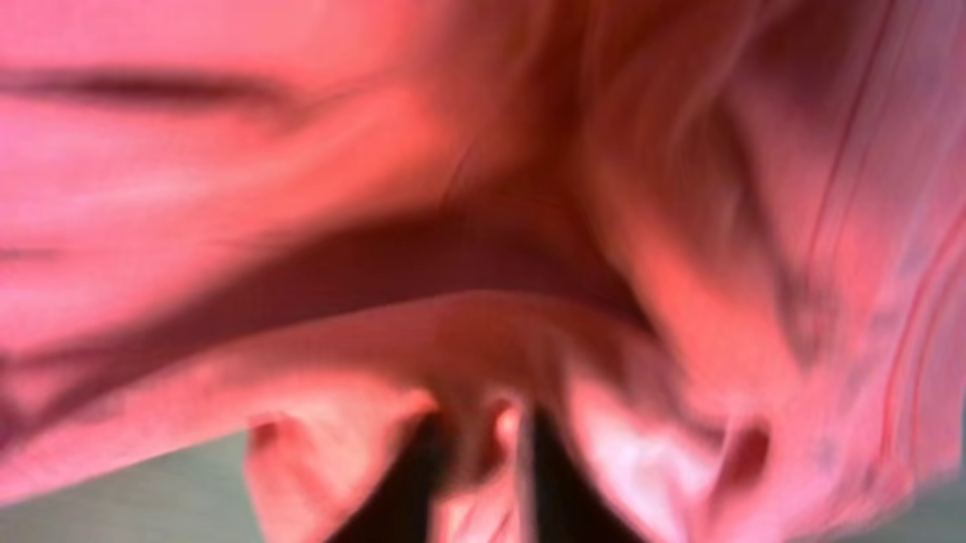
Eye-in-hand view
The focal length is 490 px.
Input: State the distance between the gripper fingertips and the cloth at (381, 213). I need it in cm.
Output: Approximately 8.7 cm.
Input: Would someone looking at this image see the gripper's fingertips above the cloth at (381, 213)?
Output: No.
